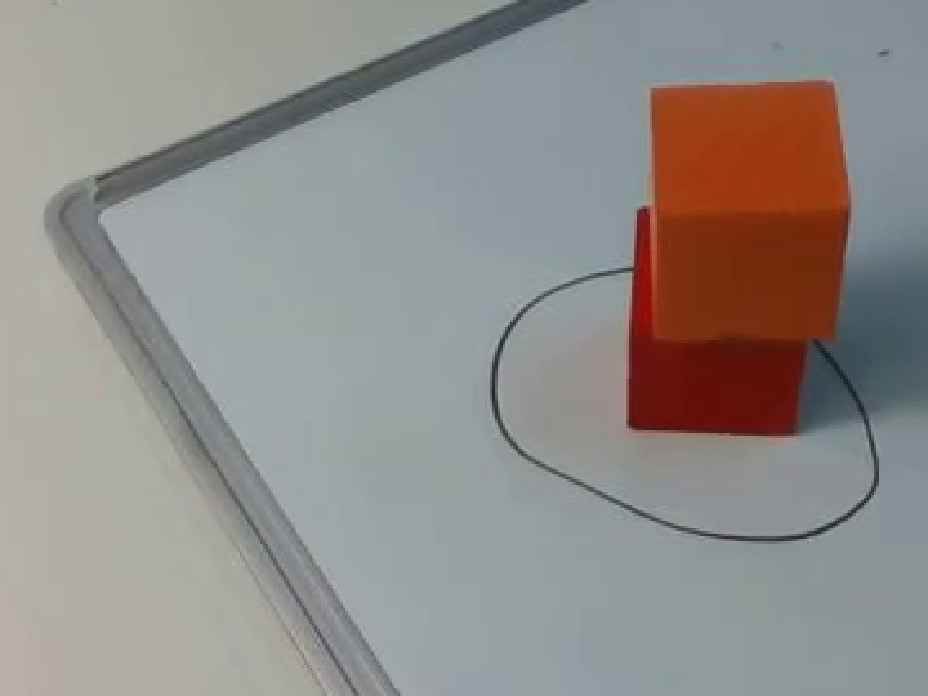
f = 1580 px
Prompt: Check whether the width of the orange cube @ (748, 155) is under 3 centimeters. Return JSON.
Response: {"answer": false}

